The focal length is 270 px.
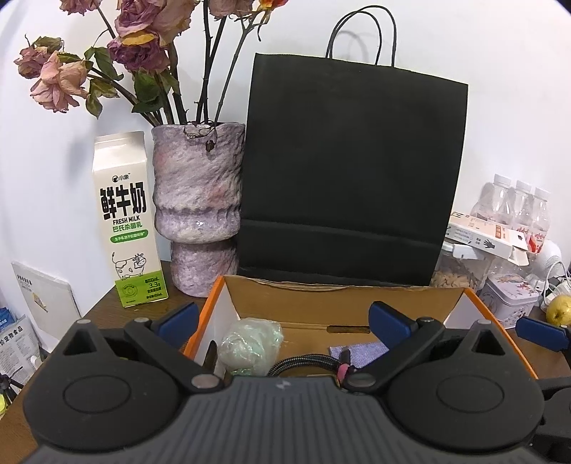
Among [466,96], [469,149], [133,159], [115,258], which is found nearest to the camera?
[466,96]

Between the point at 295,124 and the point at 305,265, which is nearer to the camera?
the point at 295,124

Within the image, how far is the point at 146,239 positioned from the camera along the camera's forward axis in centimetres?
31.2

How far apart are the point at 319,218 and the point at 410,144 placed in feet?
0.449

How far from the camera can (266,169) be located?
29.5cm

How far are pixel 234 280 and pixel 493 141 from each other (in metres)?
0.470

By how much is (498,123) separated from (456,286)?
293mm

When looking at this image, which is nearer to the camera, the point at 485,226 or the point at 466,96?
the point at 466,96

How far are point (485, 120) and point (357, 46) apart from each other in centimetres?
24.4

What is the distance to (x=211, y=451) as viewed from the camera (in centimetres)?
3.6

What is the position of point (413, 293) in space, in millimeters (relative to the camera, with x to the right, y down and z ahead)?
(163, 69, 303)

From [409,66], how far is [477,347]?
0.402 m

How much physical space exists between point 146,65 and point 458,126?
334mm

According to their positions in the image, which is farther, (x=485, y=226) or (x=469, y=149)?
(x=469, y=149)

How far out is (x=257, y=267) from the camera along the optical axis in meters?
0.339

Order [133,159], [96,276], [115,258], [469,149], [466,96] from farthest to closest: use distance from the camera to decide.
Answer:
1. [96,276]
2. [469,149]
3. [115,258]
4. [133,159]
5. [466,96]

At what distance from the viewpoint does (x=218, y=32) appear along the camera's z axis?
203mm

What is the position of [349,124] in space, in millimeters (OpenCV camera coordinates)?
(71, -123, 265)

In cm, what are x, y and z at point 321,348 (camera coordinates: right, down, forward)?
(4.4, 13.2, 29.6)

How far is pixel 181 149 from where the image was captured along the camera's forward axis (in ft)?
0.908

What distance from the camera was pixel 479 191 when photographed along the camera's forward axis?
370mm

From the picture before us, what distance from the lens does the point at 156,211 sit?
321 mm

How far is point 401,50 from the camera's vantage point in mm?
302
